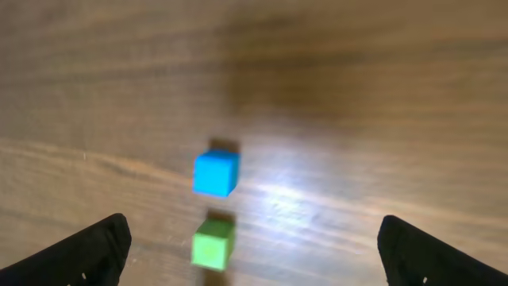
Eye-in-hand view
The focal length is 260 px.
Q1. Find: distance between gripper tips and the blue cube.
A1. 9.1 cm.

